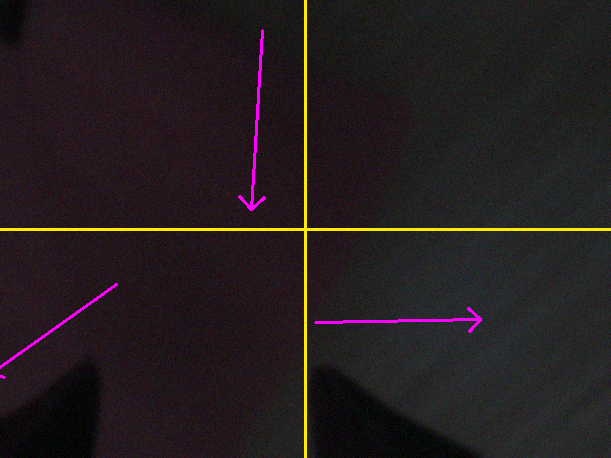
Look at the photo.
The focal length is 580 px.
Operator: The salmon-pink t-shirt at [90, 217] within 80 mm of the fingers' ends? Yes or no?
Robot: No.
